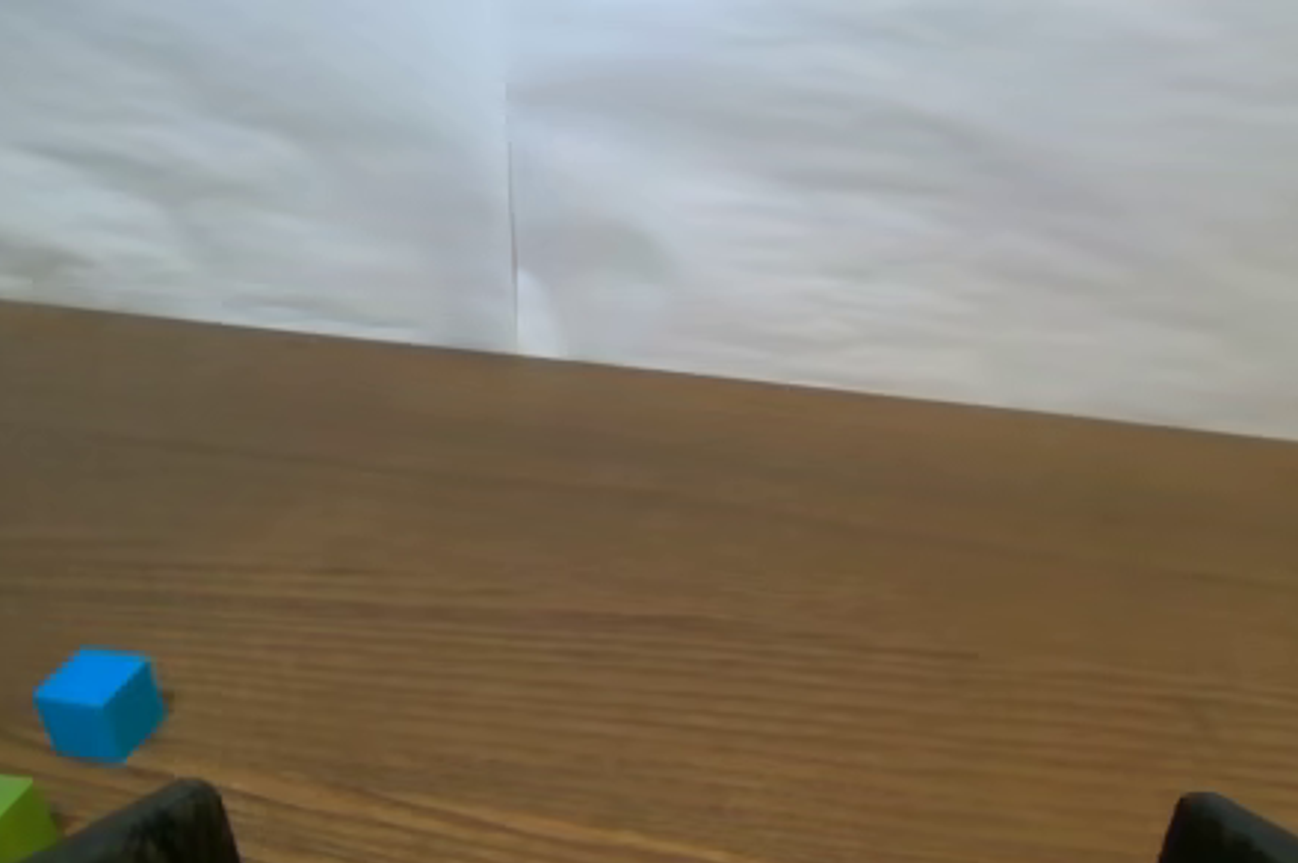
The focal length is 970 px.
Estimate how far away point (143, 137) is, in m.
0.63
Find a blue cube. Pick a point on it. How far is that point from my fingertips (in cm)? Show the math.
Where the fingertips would meet: at (693, 839), depth ≈ 9.9 cm
Blue cube: at (99, 698), depth ≈ 32.2 cm
Forward = object depth - fingertip depth = 32.2 - 9.9 = 22.3 cm
Right of the fingertips ≈ -19.8 cm
Down from the fingertips ≈ 2.2 cm
Distance = √(forward² + right² + down²) = √(22.3² + (-19.8)² + 2.2²) = 29.9 cm
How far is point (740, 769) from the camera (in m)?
0.35
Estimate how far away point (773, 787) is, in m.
0.34
